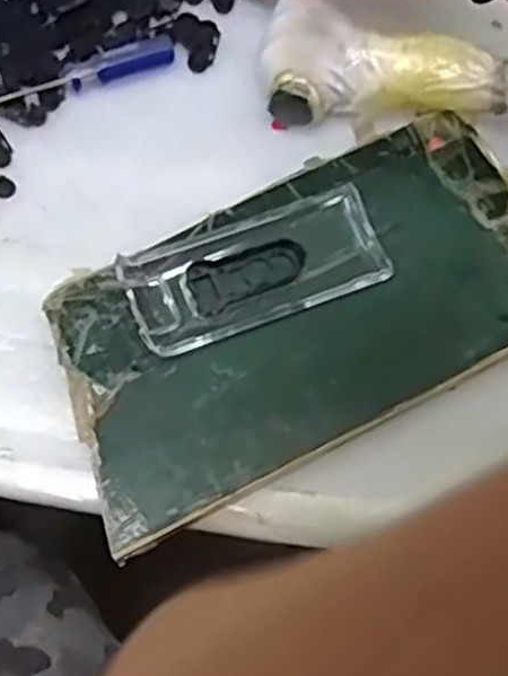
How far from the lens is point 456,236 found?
0.344 metres

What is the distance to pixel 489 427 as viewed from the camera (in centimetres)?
33.5

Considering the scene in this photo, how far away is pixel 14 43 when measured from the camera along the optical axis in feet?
1.235

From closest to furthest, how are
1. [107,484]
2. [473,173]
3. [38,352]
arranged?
[107,484] → [38,352] → [473,173]

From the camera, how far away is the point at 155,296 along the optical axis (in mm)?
308

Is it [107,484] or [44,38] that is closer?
[107,484]

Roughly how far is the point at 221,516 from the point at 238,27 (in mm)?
242

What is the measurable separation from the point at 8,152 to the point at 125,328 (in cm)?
11.2

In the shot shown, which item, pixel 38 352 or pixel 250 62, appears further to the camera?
pixel 250 62

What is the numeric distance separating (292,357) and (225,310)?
3.3 centimetres

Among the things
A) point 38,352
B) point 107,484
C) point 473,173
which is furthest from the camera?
point 473,173

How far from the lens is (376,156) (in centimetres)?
35.6

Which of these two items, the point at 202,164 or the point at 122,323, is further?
the point at 202,164

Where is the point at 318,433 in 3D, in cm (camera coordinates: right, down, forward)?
(2.5, 3.8, 30.3)

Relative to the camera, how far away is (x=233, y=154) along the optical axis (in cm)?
37.0

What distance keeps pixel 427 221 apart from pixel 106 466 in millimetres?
171

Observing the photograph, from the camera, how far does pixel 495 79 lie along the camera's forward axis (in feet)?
1.174

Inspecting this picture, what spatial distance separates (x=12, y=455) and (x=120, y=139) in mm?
155

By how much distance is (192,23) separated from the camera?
0.394m

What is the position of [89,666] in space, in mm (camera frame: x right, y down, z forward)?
(-73, 147, 333)

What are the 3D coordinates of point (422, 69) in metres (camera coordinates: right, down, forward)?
(0.073, -0.116, 0.358)

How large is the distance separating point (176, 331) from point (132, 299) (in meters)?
0.021

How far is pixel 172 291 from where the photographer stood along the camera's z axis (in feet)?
1.021
